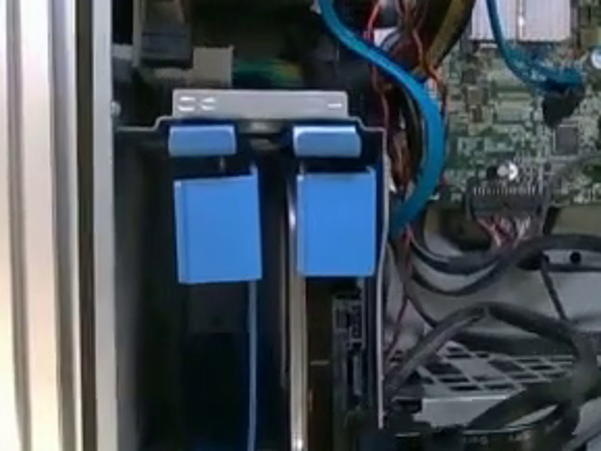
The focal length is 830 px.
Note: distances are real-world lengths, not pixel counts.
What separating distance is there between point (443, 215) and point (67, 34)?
0.176 meters

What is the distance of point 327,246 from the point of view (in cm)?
20.8

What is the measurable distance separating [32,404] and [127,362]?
134 mm

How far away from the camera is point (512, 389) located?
281 mm

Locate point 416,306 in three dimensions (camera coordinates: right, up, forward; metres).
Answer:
(0.050, -0.035, 0.353)

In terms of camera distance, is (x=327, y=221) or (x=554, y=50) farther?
(x=554, y=50)

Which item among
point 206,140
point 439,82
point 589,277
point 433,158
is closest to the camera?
point 206,140

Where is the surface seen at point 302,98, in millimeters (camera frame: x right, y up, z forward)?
(1, 32, 207)

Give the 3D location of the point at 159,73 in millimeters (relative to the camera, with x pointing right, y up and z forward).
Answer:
(-39, 42, 227)

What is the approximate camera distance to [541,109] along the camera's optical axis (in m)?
0.350

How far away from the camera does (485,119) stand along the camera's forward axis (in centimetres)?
34.9

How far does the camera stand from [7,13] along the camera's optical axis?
1.131 feet

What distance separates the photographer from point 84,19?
0.621 ft

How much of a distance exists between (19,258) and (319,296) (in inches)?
7.14

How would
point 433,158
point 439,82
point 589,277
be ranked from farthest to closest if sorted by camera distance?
1. point 589,277
2. point 439,82
3. point 433,158

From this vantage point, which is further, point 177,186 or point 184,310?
point 184,310

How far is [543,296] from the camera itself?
363 millimetres

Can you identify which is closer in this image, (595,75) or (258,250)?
(258,250)

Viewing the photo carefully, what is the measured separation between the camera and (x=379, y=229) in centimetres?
21.3

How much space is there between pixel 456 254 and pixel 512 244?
2.5cm

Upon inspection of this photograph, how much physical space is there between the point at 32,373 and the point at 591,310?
0.805 feet

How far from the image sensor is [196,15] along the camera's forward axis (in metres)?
0.332
